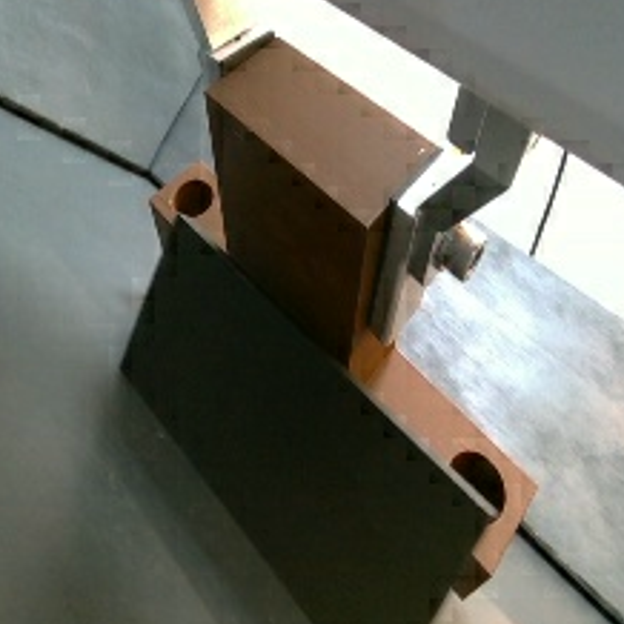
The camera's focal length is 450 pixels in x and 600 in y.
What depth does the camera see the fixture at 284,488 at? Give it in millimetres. Looks like 130 mm.
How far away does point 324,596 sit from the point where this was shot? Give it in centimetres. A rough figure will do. It's about 12 cm away.
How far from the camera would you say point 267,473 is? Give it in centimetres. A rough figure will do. 13 cm or so.
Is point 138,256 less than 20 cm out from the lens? No
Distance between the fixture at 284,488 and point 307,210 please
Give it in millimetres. It comes to 60 mm.
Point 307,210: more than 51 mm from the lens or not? Yes
